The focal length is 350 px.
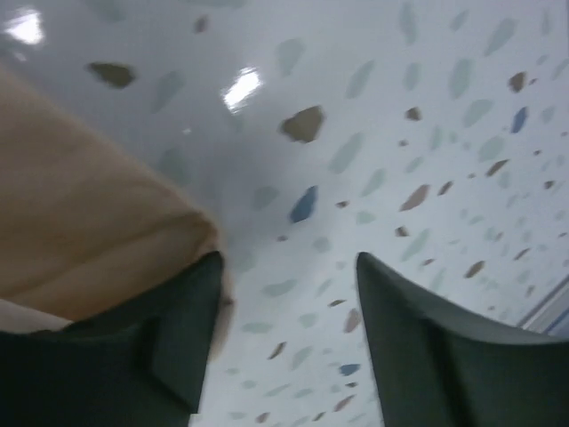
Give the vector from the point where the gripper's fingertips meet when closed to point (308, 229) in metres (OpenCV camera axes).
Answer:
(0.010, -0.012, 0.026)

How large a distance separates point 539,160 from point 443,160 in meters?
0.099

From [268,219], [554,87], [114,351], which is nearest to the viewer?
[114,351]

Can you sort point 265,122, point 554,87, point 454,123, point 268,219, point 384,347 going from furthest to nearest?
point 554,87 > point 454,123 > point 268,219 > point 265,122 > point 384,347

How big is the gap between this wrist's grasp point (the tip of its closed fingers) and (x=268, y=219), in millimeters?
23

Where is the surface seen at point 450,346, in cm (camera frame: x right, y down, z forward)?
(2.9, 2.3, 6.4)

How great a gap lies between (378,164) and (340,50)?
59mm

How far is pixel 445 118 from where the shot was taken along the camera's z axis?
18.1 cm

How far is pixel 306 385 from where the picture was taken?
0.243 m

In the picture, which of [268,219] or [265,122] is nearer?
[265,122]

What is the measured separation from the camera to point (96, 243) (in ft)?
0.408

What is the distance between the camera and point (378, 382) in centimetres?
11.6

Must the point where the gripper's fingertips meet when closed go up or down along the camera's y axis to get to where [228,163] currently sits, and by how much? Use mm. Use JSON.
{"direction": "up", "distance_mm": 40}

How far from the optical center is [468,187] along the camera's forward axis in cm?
21.8

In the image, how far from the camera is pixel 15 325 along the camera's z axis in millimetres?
119

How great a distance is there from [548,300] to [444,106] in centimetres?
32.6

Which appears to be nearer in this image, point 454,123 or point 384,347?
point 384,347

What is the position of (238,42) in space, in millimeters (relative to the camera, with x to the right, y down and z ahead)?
(-18, -61, 120)

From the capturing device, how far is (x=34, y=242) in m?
0.114

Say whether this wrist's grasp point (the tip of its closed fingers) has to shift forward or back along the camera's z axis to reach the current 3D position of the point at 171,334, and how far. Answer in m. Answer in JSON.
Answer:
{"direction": "back", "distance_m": 0.060}

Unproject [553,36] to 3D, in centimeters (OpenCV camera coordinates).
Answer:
(14.3, -10.0, 18.9)

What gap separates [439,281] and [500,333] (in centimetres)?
20.7

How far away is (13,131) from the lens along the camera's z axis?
9.9 cm

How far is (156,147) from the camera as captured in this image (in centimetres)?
12.4

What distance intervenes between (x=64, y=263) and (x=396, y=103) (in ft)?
0.498

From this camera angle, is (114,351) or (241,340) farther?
(241,340)

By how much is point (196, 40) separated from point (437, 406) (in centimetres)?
12.2
